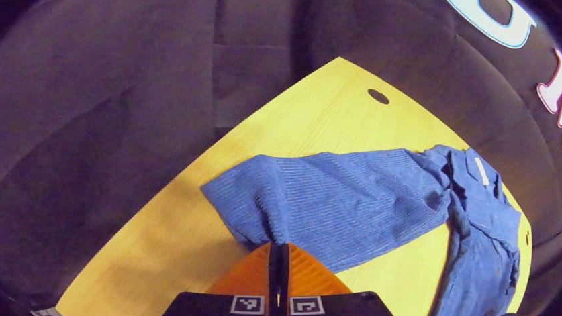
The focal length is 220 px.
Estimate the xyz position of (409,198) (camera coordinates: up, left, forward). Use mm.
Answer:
(-53, -157, 224)

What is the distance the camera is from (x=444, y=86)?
0.394 m

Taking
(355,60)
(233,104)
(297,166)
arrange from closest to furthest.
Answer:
(297,166) < (355,60) < (233,104)

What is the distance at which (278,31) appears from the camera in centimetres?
50.9

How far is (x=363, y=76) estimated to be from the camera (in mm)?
460

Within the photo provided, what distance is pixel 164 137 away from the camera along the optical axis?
0.612m

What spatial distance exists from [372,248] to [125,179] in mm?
686

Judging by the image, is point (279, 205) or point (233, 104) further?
point (233, 104)

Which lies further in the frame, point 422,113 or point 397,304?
point 422,113

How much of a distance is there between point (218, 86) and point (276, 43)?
246 millimetres

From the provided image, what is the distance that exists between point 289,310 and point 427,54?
567mm

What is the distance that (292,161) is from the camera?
231 millimetres

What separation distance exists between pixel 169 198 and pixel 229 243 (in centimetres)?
7.5

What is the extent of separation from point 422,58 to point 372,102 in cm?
20.8

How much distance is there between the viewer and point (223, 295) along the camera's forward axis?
0.230 feet

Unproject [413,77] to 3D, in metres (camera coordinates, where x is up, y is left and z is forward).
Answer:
(0.236, -0.328, 0.427)

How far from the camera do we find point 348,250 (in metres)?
0.178

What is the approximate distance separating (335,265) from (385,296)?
77 millimetres

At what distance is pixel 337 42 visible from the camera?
1.531 ft

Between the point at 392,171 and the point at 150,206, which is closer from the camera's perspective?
the point at 150,206

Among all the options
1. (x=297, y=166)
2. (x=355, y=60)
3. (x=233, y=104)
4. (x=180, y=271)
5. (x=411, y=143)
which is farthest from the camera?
(x=233, y=104)

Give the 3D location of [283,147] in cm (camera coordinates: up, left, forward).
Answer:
(1.4, -0.3, 25.6)

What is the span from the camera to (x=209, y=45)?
514 mm
